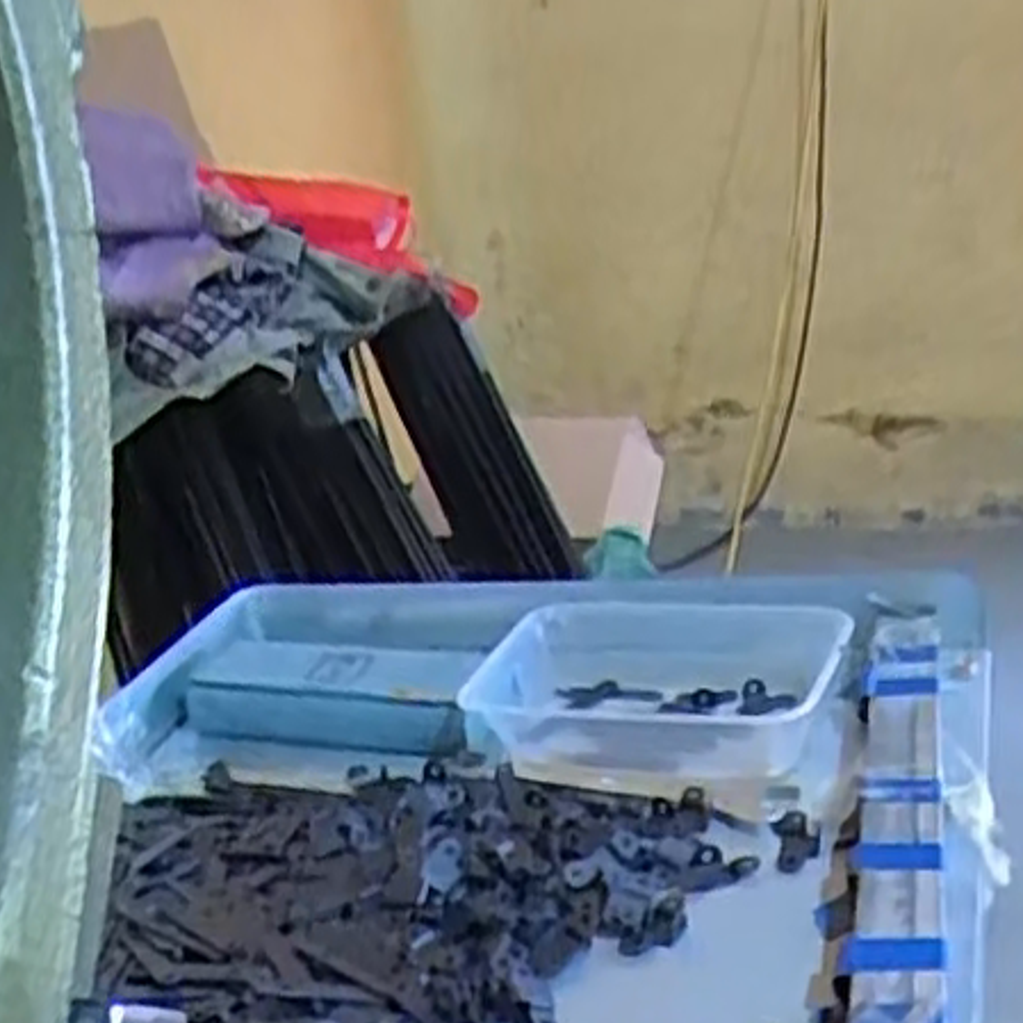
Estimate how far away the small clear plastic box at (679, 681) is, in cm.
69.6
